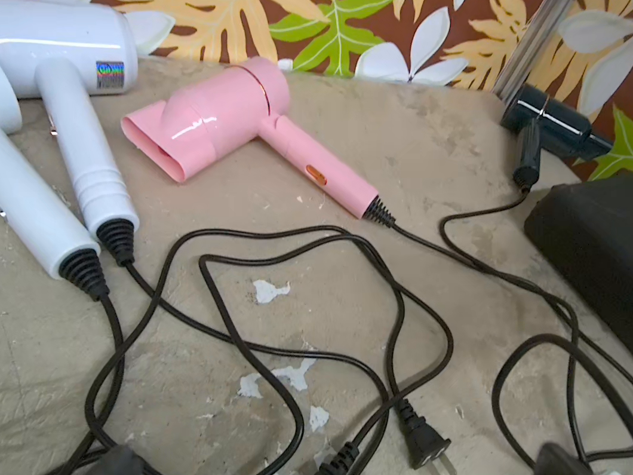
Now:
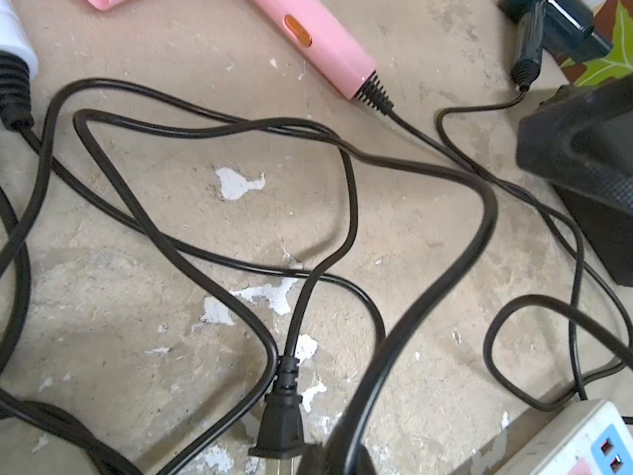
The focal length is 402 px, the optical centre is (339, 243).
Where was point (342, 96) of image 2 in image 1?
[354, 217]
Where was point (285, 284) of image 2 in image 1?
[304, 366]
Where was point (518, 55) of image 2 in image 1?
[518, 163]
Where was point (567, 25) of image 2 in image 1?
[565, 132]
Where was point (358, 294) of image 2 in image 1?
[367, 372]
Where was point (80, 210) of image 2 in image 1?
[159, 316]
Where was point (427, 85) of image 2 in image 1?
[430, 199]
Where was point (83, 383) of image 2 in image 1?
[153, 437]
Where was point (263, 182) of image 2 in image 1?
[288, 288]
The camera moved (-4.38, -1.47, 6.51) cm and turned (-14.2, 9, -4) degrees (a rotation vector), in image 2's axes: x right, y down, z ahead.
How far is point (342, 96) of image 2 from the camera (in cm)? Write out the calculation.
Same point in image 1: (354, 217)
Lens distortion: small, but non-square pixels can throw off triangulation
Depth by eye ≈ 32.0 cm
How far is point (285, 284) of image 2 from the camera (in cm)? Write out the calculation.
Same point in image 1: (304, 366)
Lens distortion: small, but non-square pixels can throw off triangulation
Depth by eye ≈ 22.5 cm
